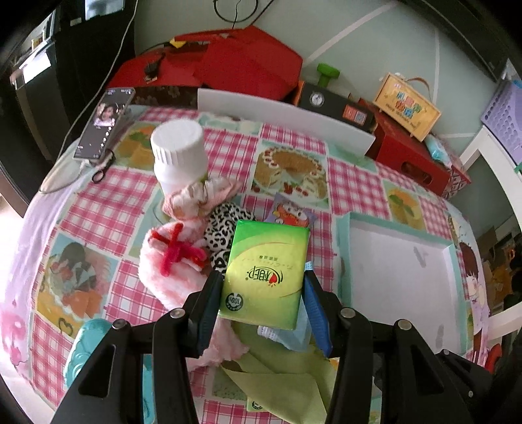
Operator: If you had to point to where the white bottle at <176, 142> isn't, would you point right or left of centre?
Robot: Right
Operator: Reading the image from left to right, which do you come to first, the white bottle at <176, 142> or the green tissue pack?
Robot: The white bottle
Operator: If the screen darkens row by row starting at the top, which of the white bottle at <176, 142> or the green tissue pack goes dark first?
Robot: The white bottle
